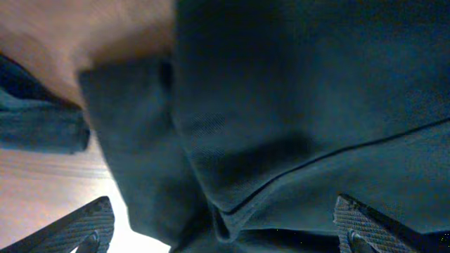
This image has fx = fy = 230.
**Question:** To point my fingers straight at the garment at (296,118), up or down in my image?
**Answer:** up

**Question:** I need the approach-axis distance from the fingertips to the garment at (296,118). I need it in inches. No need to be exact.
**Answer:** roughly 2 inches

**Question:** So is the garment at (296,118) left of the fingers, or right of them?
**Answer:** right

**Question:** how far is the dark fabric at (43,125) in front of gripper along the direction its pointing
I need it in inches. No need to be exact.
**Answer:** roughly 3 inches

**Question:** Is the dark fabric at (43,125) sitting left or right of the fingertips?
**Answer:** left

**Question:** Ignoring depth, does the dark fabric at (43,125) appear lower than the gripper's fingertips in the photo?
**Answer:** no

